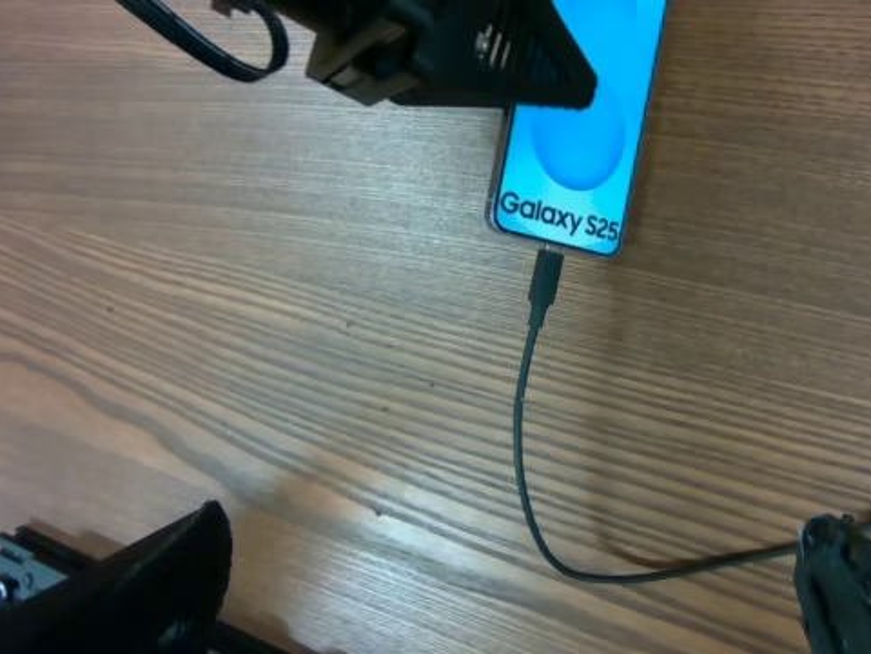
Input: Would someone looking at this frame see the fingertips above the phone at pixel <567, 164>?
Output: no
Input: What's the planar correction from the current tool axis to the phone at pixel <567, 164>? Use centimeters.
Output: right by 2.2 centimeters and up by 2.7 centimeters
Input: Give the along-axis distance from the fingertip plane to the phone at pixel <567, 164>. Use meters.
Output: ~0.202 meters
